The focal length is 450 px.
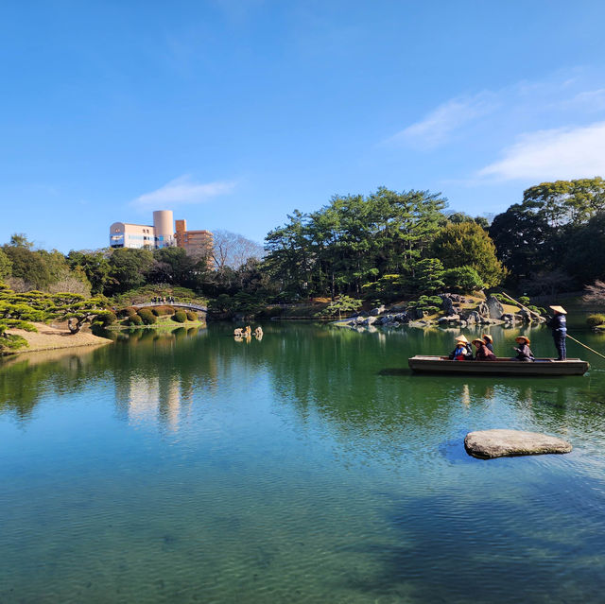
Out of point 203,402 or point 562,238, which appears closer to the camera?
point 203,402

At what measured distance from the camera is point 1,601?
3.86 meters

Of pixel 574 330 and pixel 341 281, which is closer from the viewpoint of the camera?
pixel 574 330

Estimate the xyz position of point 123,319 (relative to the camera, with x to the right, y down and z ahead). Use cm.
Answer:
(-1583, 150, 3975)

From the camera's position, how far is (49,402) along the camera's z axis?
1157 cm

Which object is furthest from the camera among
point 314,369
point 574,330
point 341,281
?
point 341,281

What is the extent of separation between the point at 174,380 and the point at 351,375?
5.53 metres

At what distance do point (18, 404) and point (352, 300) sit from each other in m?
32.1

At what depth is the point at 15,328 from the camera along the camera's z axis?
23.8 metres

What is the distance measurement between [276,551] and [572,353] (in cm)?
1549

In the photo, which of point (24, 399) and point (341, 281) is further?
point (341, 281)

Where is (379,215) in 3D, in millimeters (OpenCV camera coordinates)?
(7117, -7947, 41562)

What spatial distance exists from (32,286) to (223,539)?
36.2 m

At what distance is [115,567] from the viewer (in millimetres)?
4297

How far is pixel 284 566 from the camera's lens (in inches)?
166

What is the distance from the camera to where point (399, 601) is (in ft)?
12.0

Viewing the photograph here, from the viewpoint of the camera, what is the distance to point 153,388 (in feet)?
42.6

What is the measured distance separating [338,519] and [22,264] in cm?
3875

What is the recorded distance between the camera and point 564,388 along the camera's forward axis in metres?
11.0

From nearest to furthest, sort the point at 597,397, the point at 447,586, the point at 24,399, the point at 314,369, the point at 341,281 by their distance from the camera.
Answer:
the point at 447,586, the point at 597,397, the point at 24,399, the point at 314,369, the point at 341,281

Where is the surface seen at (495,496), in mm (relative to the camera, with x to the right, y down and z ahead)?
(2338, 2355, 5441)

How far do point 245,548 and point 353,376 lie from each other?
9.57 m

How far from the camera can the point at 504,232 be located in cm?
4541
